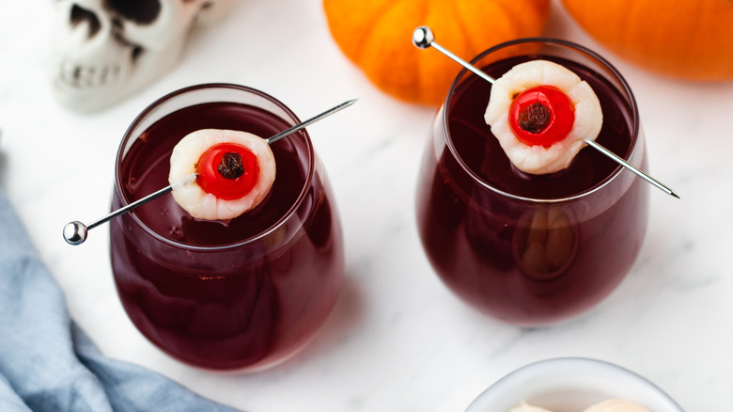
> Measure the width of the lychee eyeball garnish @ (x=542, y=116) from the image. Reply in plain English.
I'd put it at 0.036 m.
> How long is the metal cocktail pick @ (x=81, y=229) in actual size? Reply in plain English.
My estimate is 0.104 m.
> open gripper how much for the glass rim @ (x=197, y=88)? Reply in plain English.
About 0.067 m.
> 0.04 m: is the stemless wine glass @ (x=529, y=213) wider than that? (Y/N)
Y.
